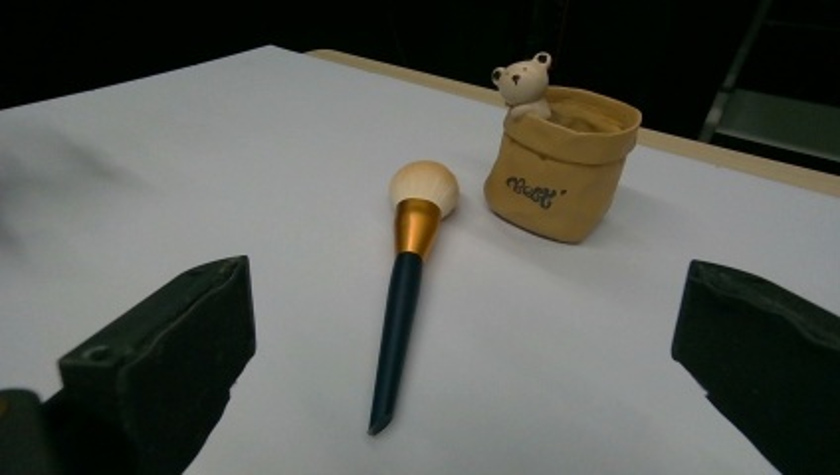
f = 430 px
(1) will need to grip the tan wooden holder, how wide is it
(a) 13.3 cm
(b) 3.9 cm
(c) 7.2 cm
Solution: c
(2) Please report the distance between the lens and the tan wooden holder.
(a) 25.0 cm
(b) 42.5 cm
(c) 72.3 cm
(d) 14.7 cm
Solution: a
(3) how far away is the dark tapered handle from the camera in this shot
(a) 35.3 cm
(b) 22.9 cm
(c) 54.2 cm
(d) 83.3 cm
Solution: b
